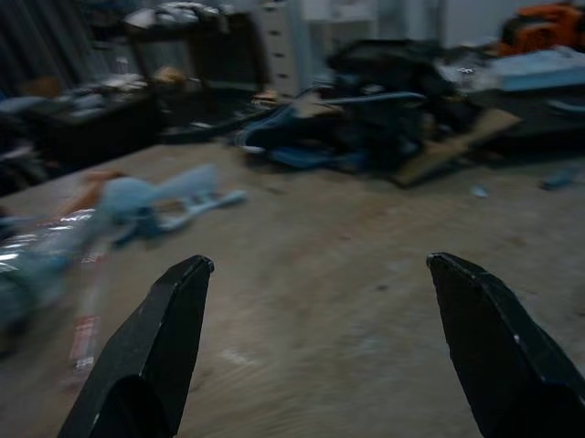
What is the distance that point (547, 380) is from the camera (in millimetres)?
62

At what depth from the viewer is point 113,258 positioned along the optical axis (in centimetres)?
40.2

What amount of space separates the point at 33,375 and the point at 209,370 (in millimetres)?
145

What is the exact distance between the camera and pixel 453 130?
17.89 inches

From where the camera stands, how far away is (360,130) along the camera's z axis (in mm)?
444

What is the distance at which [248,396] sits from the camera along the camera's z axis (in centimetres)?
24.5

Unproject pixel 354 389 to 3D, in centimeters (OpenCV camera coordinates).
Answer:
(3.8, 11.1, 23.8)

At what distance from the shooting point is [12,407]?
26.6 cm

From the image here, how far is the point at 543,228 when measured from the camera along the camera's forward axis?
0.340 m

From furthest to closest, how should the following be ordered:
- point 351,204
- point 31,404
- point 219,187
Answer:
point 219,187 → point 351,204 → point 31,404

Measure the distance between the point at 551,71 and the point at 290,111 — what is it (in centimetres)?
33.6

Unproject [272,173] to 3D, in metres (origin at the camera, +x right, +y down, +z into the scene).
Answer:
(-0.032, -0.060, 0.514)

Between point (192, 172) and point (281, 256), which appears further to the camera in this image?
point (192, 172)

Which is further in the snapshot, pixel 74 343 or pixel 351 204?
pixel 351 204

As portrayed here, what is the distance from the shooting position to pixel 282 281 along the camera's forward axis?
332 millimetres

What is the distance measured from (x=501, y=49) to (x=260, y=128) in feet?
1.683

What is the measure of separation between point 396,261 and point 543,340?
10.47 inches

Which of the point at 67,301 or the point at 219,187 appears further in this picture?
the point at 219,187

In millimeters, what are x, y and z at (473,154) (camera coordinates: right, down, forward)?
(230, -81, 477)

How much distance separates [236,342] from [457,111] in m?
0.369

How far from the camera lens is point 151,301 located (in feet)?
0.265

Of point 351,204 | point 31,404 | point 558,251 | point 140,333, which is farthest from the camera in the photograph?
point 351,204

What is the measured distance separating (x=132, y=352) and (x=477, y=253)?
12.60 inches
